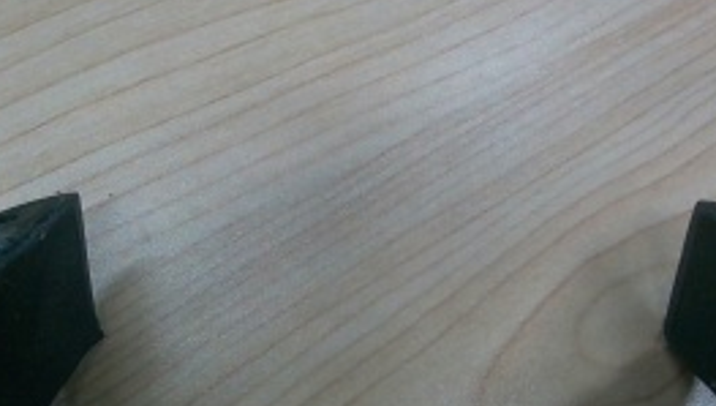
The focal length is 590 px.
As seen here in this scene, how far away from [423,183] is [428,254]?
0.044 feet

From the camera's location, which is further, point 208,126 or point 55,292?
point 208,126

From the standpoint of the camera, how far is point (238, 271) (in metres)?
0.099

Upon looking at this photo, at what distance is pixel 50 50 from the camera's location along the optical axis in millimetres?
115

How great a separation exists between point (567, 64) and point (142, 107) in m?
0.084

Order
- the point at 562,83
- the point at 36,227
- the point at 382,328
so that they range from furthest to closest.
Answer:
1. the point at 562,83
2. the point at 382,328
3. the point at 36,227

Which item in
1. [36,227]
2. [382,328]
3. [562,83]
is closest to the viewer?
[36,227]

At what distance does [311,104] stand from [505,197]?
4.0cm

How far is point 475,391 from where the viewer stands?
93 mm

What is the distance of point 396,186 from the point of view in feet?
0.351

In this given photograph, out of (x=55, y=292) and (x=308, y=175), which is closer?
(x=55, y=292)

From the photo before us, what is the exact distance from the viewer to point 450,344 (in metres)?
0.096

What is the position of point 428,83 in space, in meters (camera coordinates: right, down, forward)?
(0.014, -0.023, 0.117)

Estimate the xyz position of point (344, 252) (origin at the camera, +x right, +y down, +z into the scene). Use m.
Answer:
(-0.002, 0.008, 0.101)

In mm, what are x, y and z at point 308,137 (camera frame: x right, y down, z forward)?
(-9, -12, 110)

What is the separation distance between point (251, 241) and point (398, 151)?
0.032m

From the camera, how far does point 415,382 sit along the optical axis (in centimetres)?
9.3

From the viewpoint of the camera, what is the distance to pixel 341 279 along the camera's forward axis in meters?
0.099

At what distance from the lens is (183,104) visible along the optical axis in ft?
0.366

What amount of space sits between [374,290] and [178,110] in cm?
5.0

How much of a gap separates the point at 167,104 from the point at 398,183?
47mm

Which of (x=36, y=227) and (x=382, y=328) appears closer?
(x=36, y=227)

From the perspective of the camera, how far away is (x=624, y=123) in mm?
115
